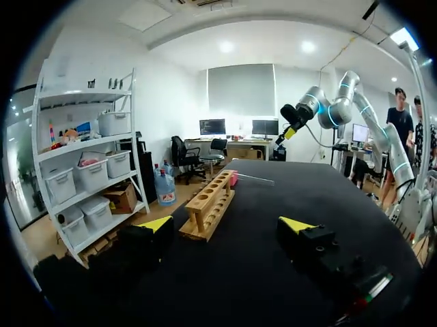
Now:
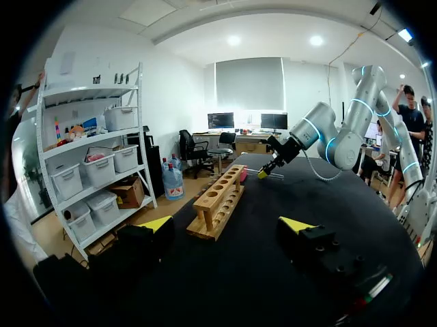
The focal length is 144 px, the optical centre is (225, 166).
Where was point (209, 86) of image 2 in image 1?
[201, 92]
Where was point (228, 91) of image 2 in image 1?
[220, 97]
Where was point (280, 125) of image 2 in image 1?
[271, 130]
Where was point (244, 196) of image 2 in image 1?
[234, 200]
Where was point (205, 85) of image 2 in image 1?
[198, 91]
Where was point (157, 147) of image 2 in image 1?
[149, 153]
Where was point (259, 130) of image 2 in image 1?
[251, 136]
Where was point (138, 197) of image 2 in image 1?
[130, 202]
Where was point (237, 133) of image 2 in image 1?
[229, 139]
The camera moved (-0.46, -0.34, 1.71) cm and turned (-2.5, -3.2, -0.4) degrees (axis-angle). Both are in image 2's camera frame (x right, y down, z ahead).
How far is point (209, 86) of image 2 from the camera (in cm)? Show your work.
Match in image 1: (201, 92)
Lens distortion: too large to triangulate
Depth by eye ≈ 292.4 cm
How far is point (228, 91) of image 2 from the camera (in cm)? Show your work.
Match in image 1: (220, 97)
Lens distortion: too large to triangulate
Depth by eye ≈ 278.4 cm
